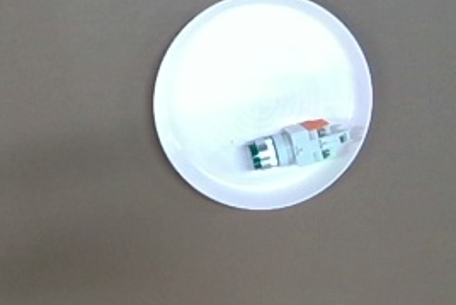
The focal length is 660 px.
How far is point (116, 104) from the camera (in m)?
0.578
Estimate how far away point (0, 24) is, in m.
0.568
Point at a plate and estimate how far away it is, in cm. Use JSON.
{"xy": [262, 63], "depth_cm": 56.5}
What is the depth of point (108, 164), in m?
0.588
